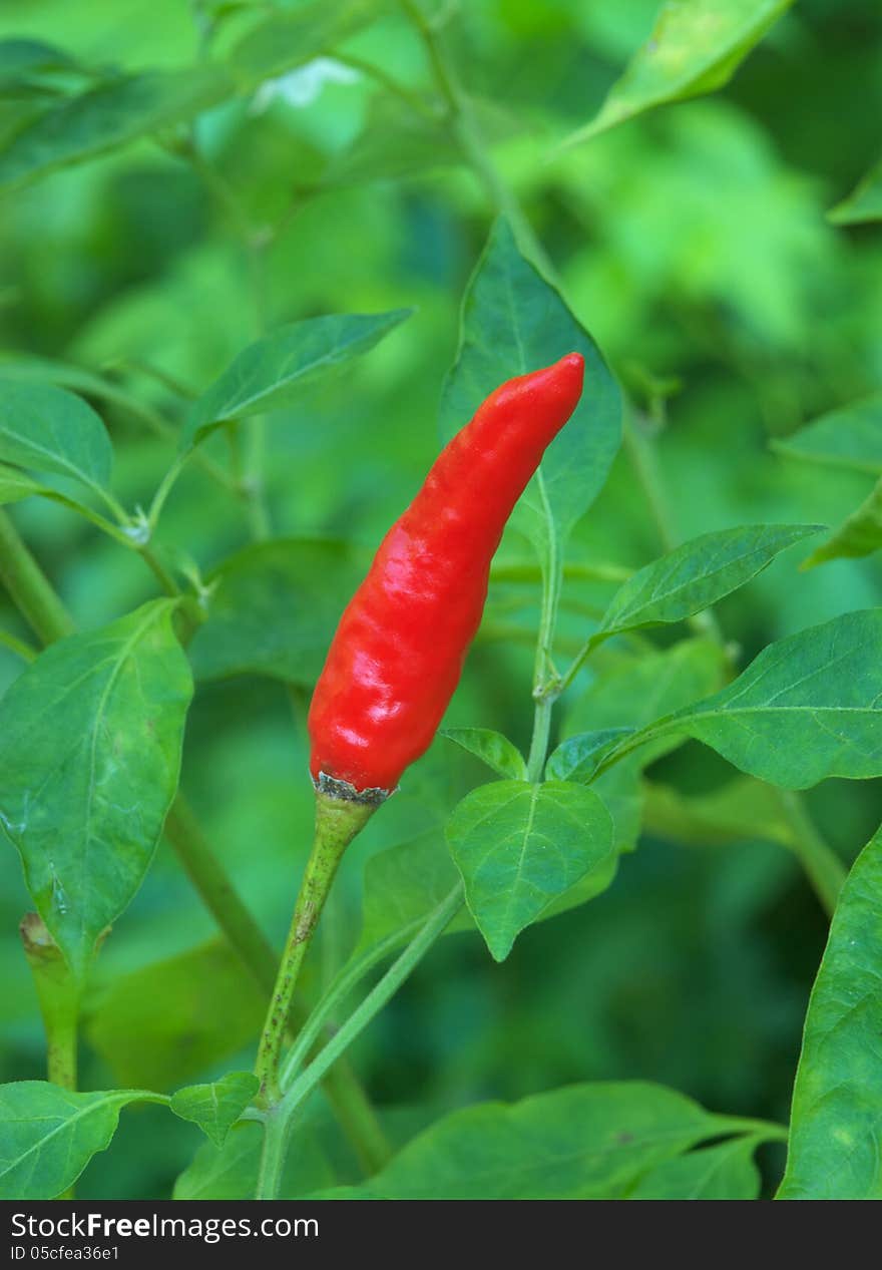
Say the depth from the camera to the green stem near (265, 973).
about 24.2 cm
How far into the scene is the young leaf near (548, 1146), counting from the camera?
about 25.6 cm
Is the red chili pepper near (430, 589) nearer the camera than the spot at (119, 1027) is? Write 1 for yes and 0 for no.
1
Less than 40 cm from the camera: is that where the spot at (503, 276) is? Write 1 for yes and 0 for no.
1
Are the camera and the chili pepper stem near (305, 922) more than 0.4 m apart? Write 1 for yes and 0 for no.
0
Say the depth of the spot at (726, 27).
about 23.4 cm
